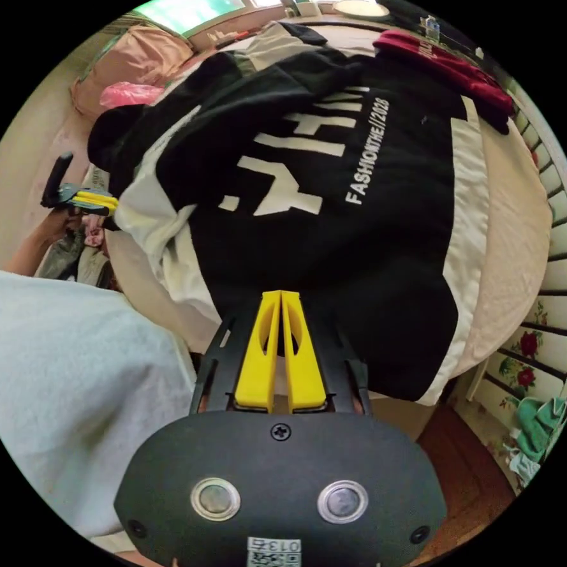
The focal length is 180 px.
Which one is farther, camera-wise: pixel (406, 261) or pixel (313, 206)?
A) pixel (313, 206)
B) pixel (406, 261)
A
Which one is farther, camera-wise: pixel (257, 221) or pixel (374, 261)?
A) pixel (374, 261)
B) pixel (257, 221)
B
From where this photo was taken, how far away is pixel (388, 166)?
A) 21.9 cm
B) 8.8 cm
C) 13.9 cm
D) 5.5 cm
C
